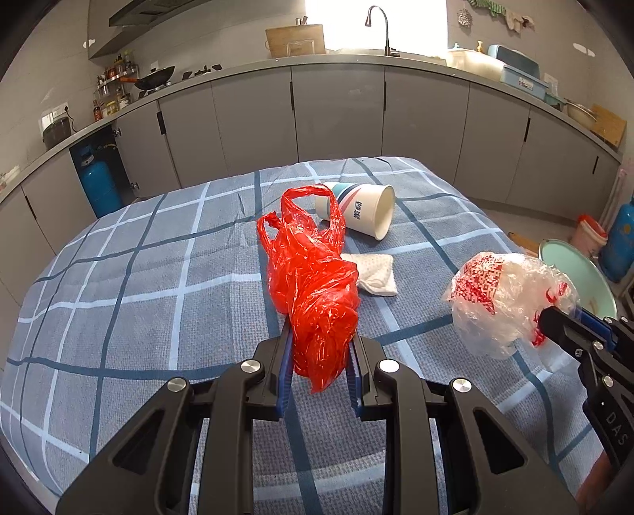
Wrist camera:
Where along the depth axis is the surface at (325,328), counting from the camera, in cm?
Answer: Roughly 9.6 cm.
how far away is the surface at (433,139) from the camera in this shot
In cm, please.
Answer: Roughly 100.8 cm from the viewpoint.
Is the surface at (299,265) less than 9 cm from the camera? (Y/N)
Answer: N
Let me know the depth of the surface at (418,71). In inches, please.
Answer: 30.9 in or so.
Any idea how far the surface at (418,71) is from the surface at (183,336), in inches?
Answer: 48.8 in
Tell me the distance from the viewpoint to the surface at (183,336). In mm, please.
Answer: About 207 mm.
